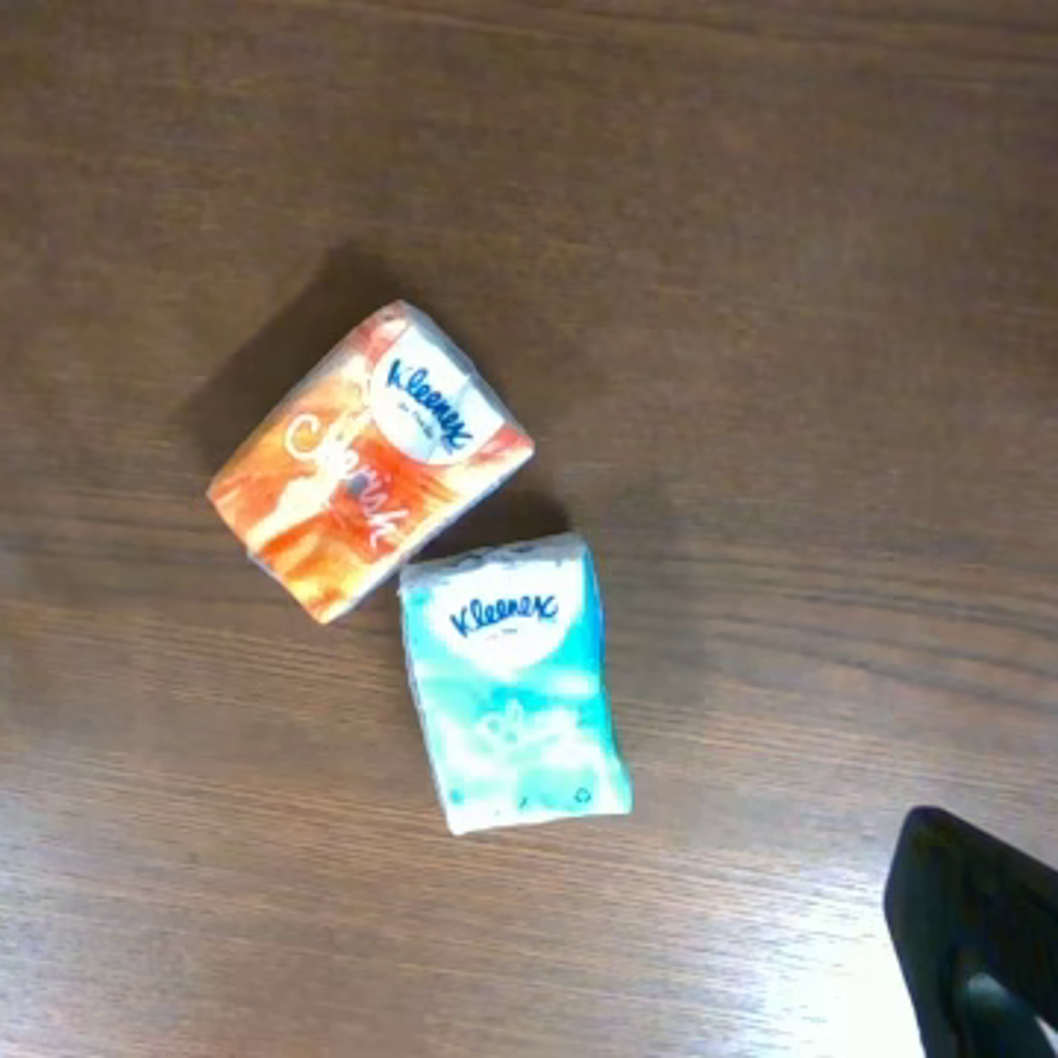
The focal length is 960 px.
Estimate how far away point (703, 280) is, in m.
0.26
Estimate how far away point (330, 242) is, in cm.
26.6
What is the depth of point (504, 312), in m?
0.27
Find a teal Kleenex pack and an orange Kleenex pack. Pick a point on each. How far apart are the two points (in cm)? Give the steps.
Teal Kleenex pack: at (504, 621), depth ~ 25.1 cm
Orange Kleenex pack: at (386, 442), depth ~ 25.1 cm
Difference across the image ~ 5.6 cm
Depth difference = 25.1 - 25.1 = 0.0 cm
Straight-line distance = sqrt(difference across the image**2 + depth difference**2) = sqrt(5.6**2 + 0.0**2) = 5.6 cm
